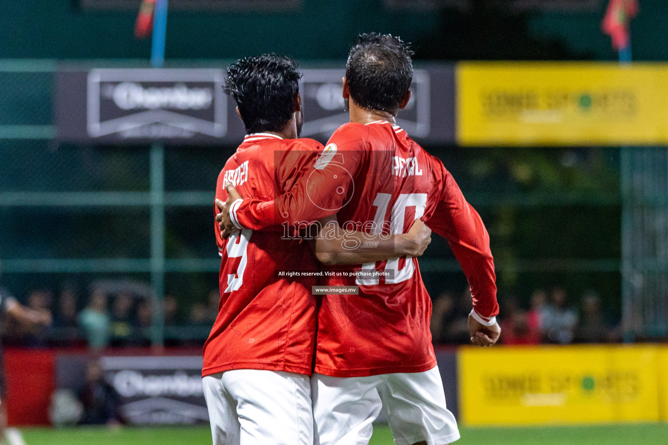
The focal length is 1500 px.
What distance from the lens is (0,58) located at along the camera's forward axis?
28.3m

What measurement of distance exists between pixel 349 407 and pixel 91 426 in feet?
42.1

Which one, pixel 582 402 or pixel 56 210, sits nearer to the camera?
pixel 582 402

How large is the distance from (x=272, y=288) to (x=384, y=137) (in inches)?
27.9

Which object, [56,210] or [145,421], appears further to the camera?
[56,210]

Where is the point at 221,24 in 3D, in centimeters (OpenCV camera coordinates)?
(-226, -397, 3012)

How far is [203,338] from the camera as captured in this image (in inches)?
803

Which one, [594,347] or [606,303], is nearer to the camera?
[594,347]

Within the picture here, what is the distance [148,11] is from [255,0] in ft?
29.7

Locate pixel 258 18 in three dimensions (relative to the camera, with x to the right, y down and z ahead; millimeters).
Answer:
(-1526, -4115, 30187)

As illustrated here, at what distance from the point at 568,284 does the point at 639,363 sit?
21.7 feet

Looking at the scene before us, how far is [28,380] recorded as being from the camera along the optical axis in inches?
704

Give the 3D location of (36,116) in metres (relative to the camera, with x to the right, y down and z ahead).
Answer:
(-4.72, -1.69, 23.83)

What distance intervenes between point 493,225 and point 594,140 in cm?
658

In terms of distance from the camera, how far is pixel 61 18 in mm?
29484

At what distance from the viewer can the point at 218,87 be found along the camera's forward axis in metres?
18.3

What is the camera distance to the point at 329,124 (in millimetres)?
18219

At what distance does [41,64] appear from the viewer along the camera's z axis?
21.0 metres

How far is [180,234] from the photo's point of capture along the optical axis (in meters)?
24.4

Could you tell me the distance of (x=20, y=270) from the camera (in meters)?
23.1

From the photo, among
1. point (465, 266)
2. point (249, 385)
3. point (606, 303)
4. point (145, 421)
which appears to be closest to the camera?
point (249, 385)

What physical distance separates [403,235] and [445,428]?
0.80m

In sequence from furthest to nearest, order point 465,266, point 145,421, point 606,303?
point 606,303, point 145,421, point 465,266
